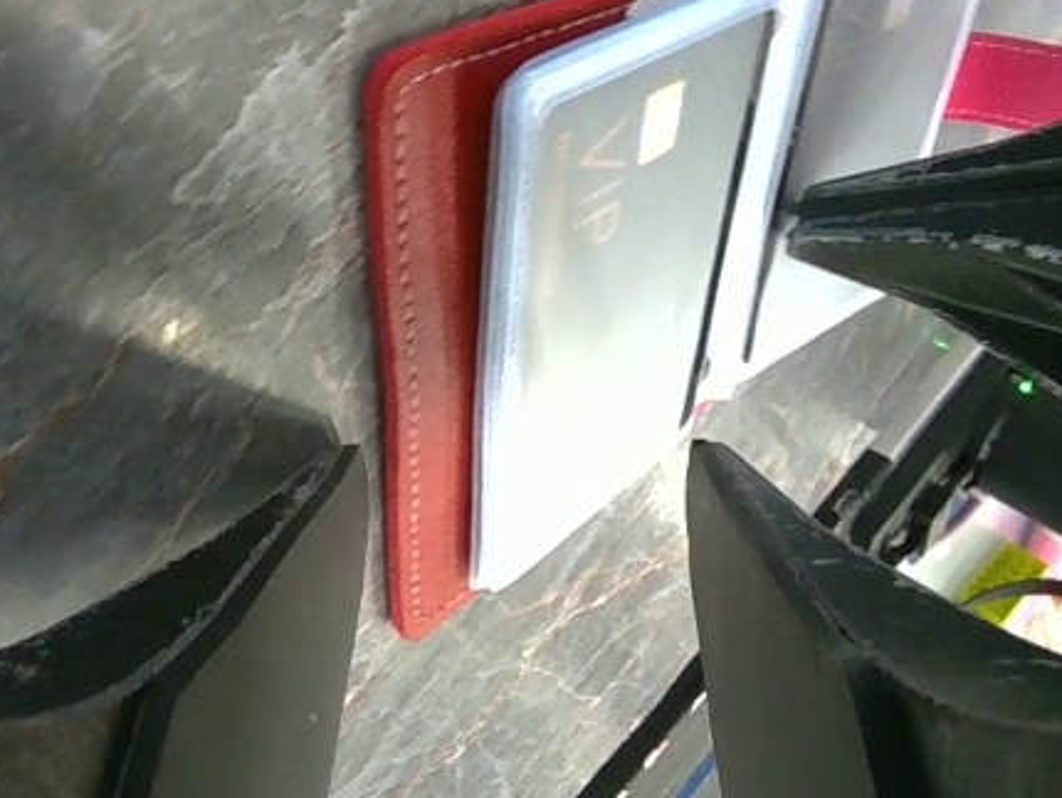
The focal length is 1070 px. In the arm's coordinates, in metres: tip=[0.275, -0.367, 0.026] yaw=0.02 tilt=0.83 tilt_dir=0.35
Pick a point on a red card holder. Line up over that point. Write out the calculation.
Red card holder: pixel (435, 82)
Where the gripper would land: (455, 415)
Gap right in the picture ≈ 0.000 m
Gap up in the picture ≈ 0.052 m
Picture right, in the arm's axes = (cos(yaw), sin(yaw)) = (cos(0.02), sin(0.02)) = (1.000, 0.020)
Picture up, in the arm's axes = (-sin(yaw), cos(yaw)) = (-0.020, 1.000)
Move = gap right · picture right + gap up · picture up = 0.000 · (1.000, 0.020) + 0.052 · (-0.020, 1.000) = (-0.001, 0.052) m
Goal = tip + move = (0.275, -0.367) + (-0.001, 0.052) = (0.274, -0.315) m
Length of the move = √((-0.001)² + 0.052²) = 0.052 m
Lined up before moving (within 0.02 m)? 0.052 ≥ 0.02, so no
